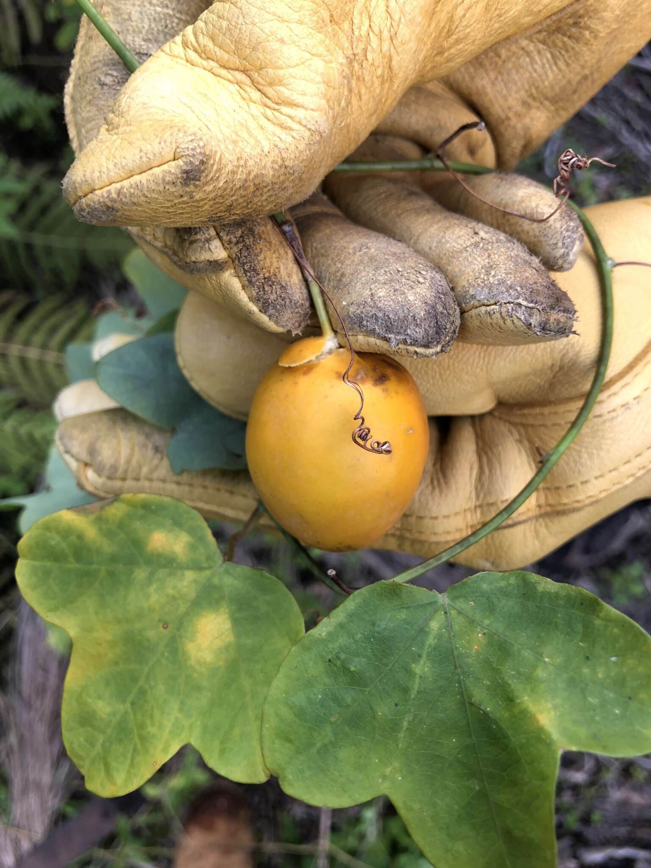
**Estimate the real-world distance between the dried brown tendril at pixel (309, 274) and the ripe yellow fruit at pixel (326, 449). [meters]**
0.039 m

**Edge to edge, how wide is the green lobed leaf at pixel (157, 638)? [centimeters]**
5.9 cm

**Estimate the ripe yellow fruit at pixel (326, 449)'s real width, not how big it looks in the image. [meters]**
0.041 m

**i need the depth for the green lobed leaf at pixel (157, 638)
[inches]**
8.7 in

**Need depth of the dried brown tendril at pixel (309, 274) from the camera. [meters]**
0.201 m

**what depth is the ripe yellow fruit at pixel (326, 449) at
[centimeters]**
20.0 cm

